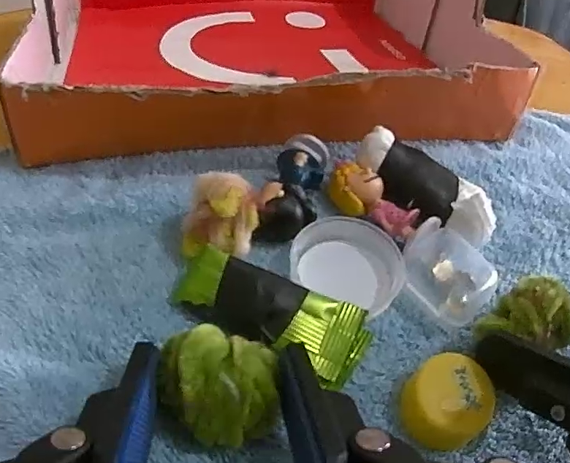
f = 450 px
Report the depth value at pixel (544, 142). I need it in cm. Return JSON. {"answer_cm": 27.2}
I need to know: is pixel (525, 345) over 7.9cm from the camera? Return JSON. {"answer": true}
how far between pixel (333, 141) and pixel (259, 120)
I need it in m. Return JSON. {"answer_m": 0.044}
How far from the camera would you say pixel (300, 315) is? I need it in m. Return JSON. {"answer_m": 0.137}
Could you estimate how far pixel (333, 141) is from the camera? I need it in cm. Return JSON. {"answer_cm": 21.7}
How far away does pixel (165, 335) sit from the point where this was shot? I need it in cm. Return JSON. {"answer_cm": 13.8}
